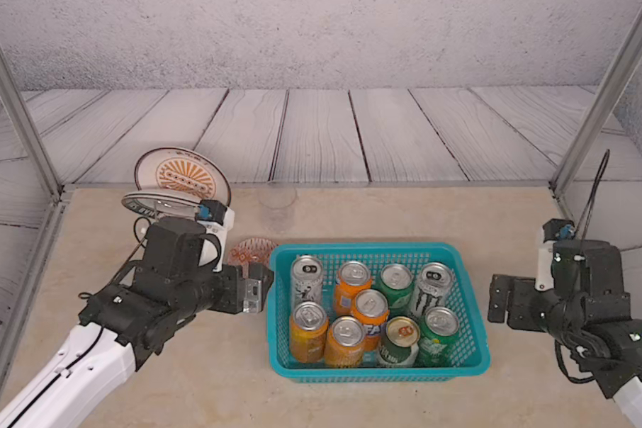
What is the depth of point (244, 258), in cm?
107.2
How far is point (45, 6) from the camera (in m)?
0.946
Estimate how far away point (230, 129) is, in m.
1.146
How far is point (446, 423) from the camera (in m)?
0.891
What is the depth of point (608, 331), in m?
0.514
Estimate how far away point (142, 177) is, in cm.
106.8
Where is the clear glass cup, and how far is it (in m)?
(280, 200), 1.126 m
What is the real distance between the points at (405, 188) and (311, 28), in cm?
44.8
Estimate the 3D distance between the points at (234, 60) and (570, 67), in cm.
65.3
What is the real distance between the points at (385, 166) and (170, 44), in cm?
54.2
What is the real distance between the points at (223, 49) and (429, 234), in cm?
56.7
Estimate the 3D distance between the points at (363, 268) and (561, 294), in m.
0.388
